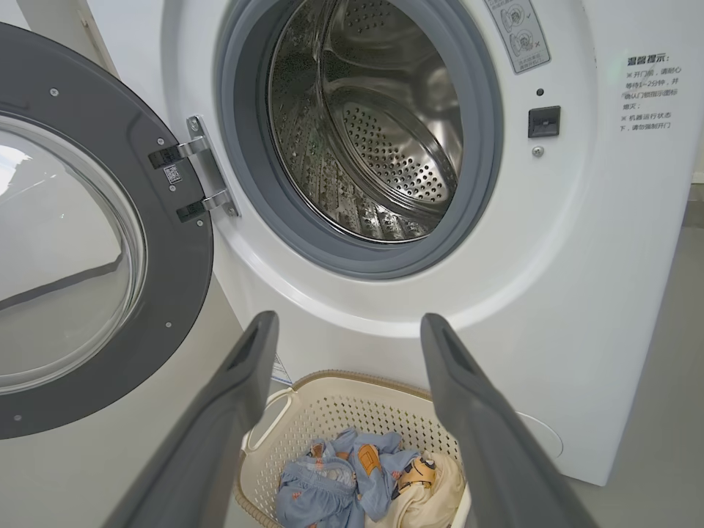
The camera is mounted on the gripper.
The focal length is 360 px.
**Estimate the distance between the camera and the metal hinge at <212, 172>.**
47.0 centimetres.

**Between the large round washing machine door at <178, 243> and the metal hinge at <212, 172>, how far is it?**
10.3 centimetres.

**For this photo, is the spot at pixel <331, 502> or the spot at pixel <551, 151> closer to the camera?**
The spot at pixel <551, 151>.

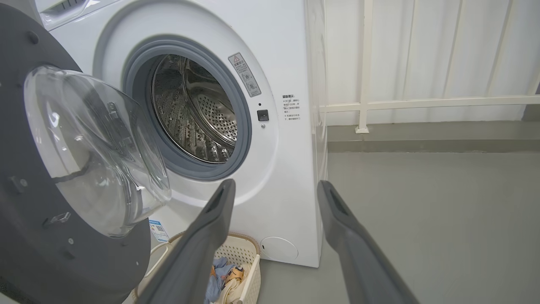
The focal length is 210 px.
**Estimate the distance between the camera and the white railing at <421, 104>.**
96.8 centimetres.

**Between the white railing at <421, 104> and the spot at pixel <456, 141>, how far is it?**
22.9 centimetres.

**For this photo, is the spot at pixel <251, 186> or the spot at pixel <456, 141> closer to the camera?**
The spot at pixel <251, 186>.

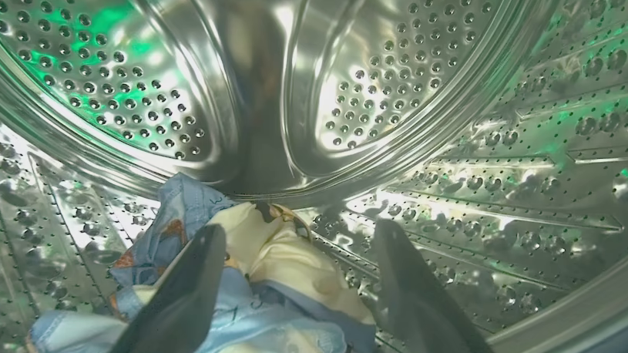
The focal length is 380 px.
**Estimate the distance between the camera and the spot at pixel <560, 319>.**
14.3 centimetres.

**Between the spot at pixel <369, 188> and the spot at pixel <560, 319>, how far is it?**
23.9 centimetres.

